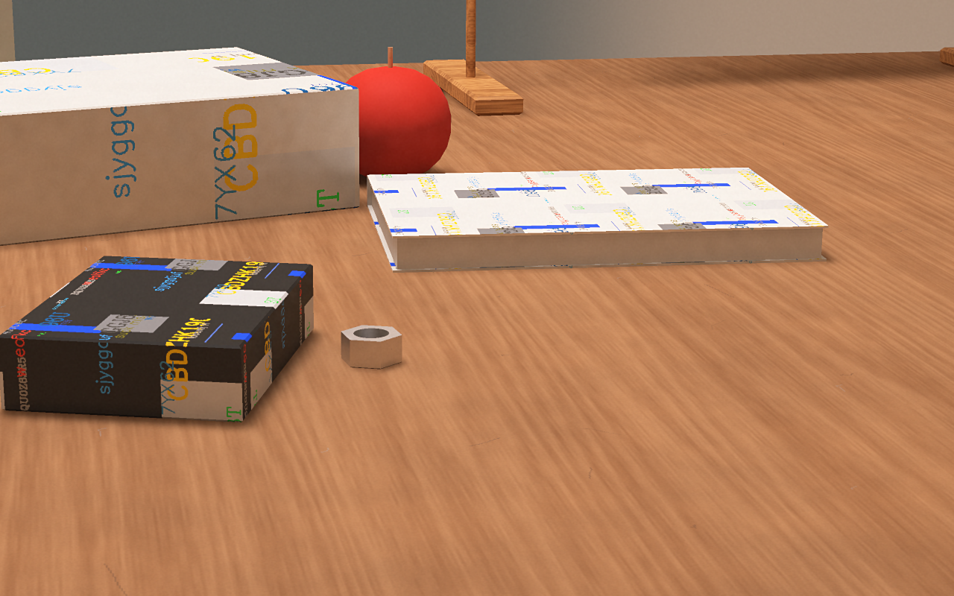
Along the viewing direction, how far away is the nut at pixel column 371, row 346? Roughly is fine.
680 millimeters
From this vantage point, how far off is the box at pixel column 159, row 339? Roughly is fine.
625 millimeters
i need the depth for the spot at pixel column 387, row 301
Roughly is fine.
770 millimeters
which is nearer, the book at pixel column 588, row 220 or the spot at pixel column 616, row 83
The book at pixel column 588, row 220
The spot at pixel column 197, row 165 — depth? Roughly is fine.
888 millimeters
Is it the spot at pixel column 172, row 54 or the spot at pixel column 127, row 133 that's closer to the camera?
The spot at pixel column 127, row 133
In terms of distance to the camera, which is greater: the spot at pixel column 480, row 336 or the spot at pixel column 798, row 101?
The spot at pixel column 798, row 101
